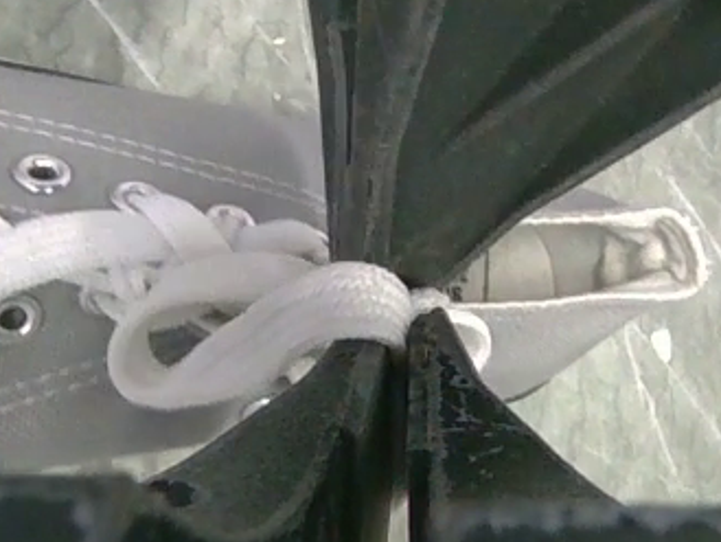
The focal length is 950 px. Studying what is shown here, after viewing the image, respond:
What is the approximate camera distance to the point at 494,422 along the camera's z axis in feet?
0.322

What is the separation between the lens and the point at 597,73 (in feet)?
0.425

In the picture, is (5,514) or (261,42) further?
(261,42)

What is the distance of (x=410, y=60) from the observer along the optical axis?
108 mm

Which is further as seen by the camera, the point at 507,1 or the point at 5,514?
the point at 507,1

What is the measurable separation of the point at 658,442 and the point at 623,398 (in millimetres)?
20

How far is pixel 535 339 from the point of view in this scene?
0.211m

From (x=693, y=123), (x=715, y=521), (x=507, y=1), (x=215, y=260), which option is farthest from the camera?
(x=693, y=123)

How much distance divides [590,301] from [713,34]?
0.307 feet

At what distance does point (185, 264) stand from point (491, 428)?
76mm

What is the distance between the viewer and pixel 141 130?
18.1 centimetres

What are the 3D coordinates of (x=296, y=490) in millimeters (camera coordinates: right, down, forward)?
(-5, 18, 80)

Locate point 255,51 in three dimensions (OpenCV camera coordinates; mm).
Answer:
(-27, -57, 247)

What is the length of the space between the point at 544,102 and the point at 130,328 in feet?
0.250

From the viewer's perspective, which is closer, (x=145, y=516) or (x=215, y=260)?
(x=145, y=516)

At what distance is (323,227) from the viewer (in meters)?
0.185

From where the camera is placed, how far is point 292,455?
0.090 m

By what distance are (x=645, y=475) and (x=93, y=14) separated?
0.673 feet

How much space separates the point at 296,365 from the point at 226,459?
1.78 inches

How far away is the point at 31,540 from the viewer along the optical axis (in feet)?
0.115

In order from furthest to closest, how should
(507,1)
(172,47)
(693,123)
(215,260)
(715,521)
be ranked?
(693,123) > (172,47) > (215,260) > (507,1) > (715,521)

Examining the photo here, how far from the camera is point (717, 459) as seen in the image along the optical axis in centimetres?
30.6

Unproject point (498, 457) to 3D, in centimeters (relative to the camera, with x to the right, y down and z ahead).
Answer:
(1.3, 1.7, 8.8)
